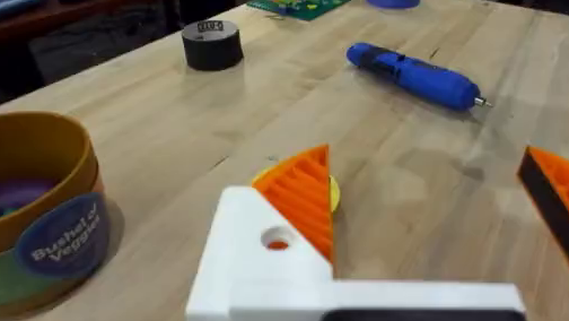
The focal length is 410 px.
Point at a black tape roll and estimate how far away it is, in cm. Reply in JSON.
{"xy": [211, 36], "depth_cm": 61.2}
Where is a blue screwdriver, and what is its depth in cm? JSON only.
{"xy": [427, 80], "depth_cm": 53.8}
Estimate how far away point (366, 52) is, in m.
0.61
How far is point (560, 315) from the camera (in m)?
0.31
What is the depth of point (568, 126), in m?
0.52
